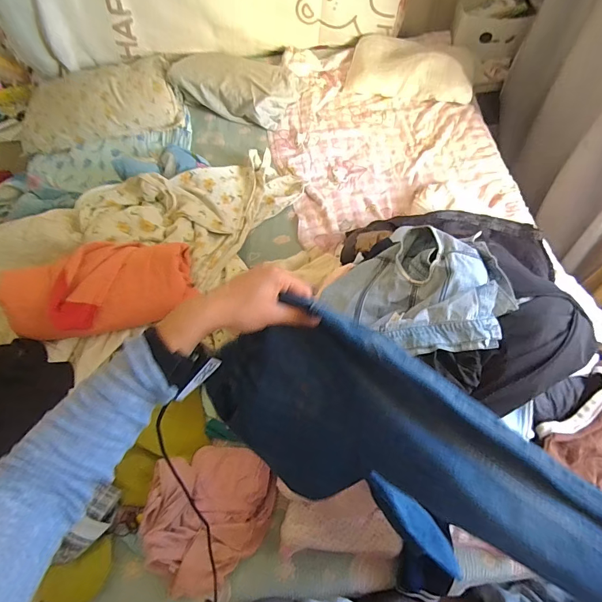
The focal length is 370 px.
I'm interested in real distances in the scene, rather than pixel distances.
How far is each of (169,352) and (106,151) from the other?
4.721 feet

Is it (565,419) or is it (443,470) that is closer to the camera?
(443,470)

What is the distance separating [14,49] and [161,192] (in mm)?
1189

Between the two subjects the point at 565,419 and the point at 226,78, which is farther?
the point at 226,78

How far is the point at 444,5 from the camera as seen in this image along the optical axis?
6.056 feet

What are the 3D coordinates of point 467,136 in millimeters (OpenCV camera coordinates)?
(621, -610, 1382)

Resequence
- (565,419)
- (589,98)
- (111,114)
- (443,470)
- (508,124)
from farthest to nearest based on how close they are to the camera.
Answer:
(508,124) > (111,114) > (589,98) > (565,419) > (443,470)

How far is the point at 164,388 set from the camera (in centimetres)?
38.1

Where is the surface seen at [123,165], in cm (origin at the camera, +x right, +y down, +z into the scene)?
(-57.2, -43.8, 120.0)

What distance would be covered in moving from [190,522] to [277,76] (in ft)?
5.175

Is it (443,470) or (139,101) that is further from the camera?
(139,101)

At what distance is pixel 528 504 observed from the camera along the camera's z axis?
0.350m

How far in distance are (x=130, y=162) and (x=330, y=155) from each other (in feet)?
2.296

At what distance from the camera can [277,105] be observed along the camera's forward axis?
4.869ft

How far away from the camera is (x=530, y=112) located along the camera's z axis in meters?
1.575

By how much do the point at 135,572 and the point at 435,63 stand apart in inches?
73.91

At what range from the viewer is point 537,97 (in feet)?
5.016

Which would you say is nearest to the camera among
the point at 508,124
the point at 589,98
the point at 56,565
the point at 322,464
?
the point at 322,464

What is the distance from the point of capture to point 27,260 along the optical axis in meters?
1.014

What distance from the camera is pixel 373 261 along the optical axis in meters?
0.794

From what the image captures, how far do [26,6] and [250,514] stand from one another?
203.1 centimetres

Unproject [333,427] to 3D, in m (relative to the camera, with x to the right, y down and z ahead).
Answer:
(0.038, 0.151, 0.442)

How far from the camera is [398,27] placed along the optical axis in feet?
5.368
